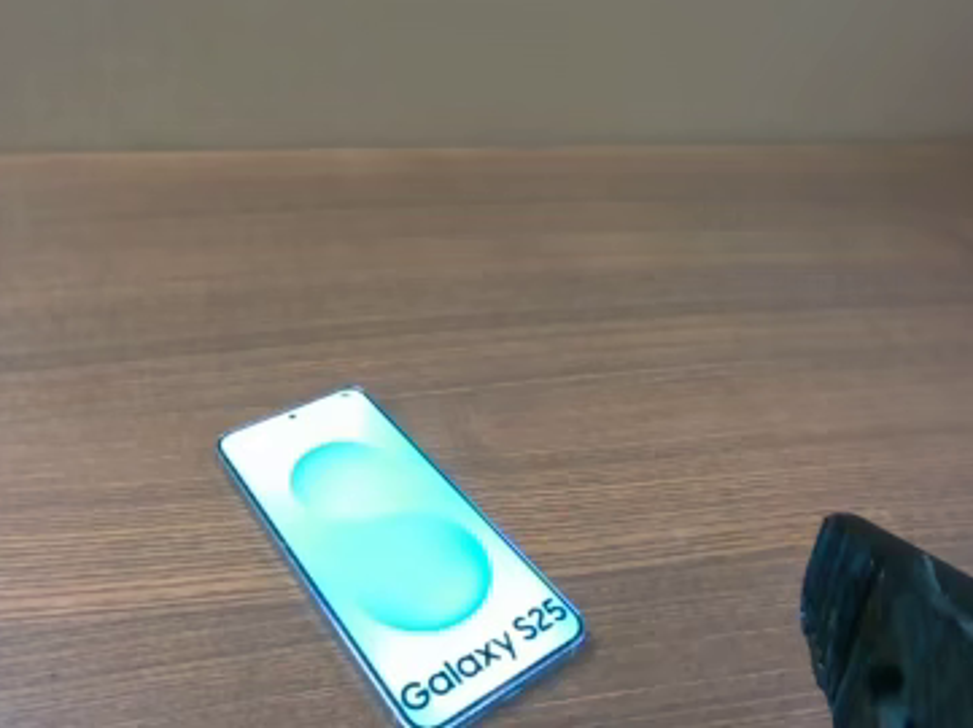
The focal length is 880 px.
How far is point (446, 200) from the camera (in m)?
0.56
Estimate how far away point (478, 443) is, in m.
0.36
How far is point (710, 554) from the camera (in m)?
0.32
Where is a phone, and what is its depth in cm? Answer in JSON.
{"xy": [454, 621], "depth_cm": 28.1}
